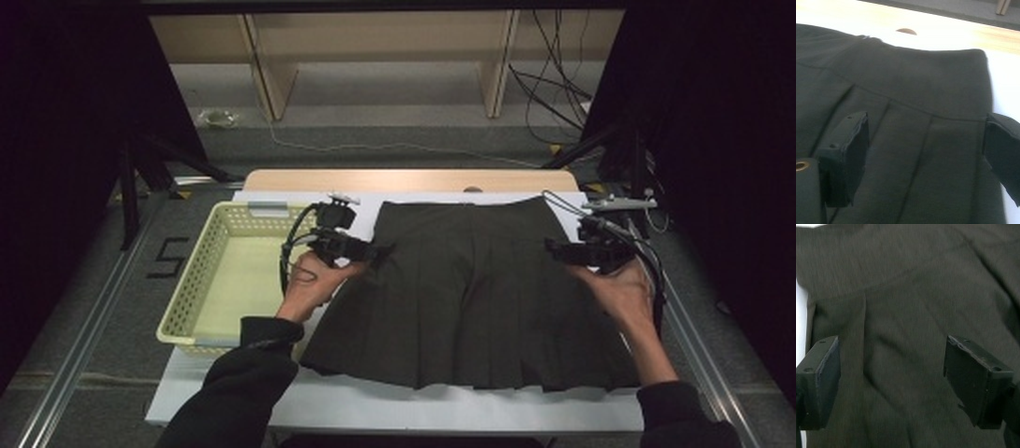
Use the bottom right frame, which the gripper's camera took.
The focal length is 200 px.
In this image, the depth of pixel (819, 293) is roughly 7.7 in.
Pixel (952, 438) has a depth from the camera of 7.4 in.
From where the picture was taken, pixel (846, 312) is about 7.7 in away.
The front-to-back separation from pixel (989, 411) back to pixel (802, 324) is 4.8 in.
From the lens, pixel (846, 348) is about 7.3 in away.
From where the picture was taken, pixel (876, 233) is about 9.9 in away.
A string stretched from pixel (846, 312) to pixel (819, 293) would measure 1.4 in.
